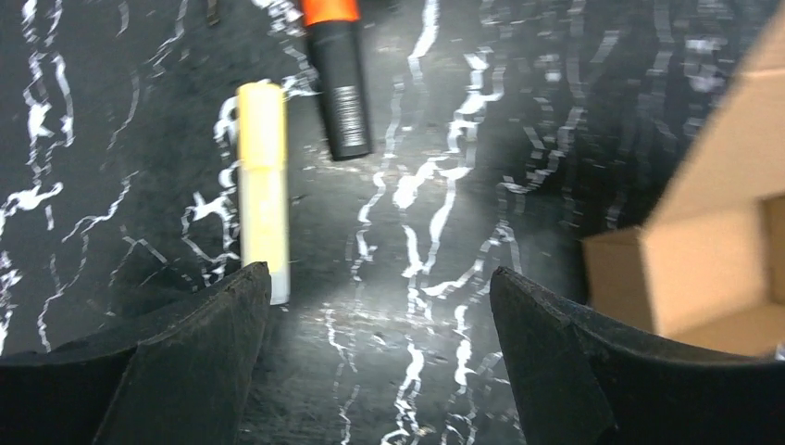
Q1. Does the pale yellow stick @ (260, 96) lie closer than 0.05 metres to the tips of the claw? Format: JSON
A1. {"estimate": false}

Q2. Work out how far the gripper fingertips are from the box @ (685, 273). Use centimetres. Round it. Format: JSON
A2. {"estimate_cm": 28}

